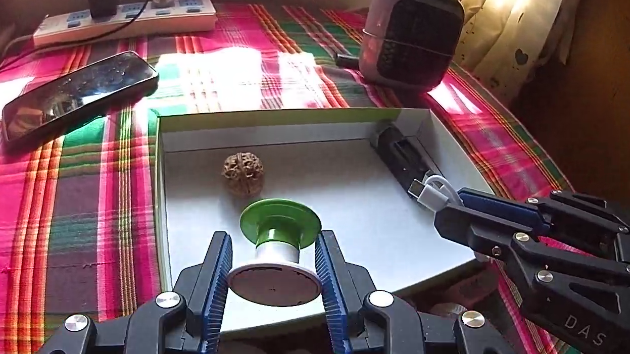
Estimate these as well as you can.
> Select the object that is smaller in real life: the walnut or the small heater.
The walnut.
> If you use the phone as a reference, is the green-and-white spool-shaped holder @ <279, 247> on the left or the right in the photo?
Right.
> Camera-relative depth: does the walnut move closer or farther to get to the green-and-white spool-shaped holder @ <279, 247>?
Closer.
